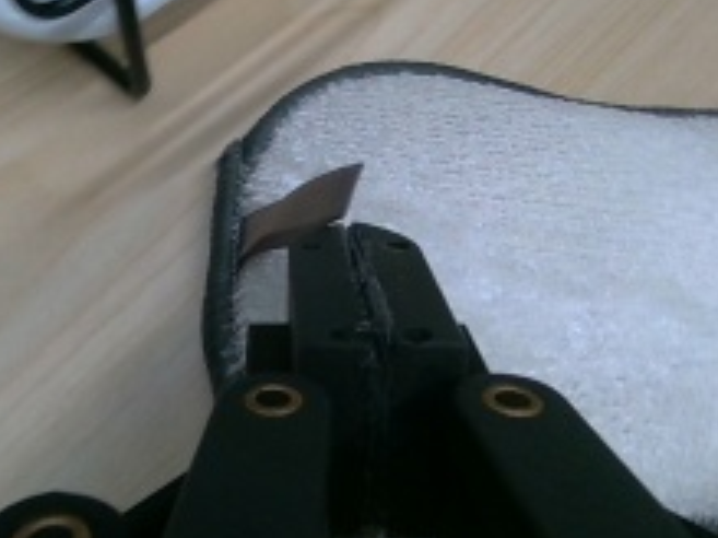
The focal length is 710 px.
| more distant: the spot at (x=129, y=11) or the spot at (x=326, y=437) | the spot at (x=129, y=11) |
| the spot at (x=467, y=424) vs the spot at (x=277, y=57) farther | the spot at (x=277, y=57) |
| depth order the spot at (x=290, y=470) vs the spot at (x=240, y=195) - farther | the spot at (x=240, y=195) |
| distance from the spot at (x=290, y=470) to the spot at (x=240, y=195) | 8.0cm |
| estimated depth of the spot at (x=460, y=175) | 14.3cm |
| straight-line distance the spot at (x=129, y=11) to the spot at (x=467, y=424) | 9.4cm |
